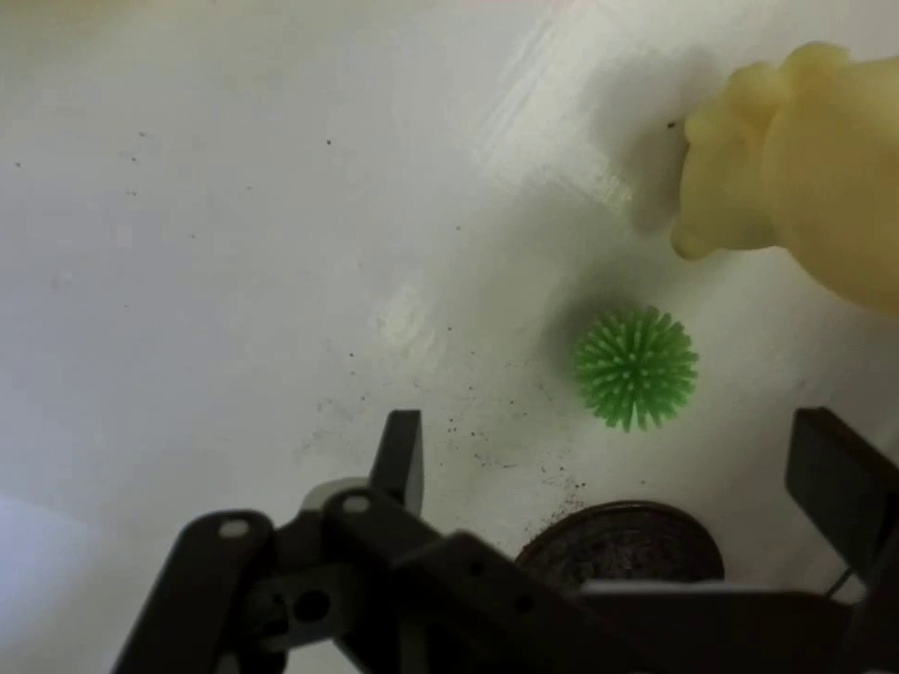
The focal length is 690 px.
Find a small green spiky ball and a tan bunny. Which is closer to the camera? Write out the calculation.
Small green spiky ball: pixel (636, 368), depth ~ 21.0 cm
Tan bunny: pixel (888, 177), depth ~ 13.1 cm
Depths: 13.1 < 21.0
Closer: tan bunny
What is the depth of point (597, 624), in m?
0.079
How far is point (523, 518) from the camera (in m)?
0.261
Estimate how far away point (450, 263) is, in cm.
21.6
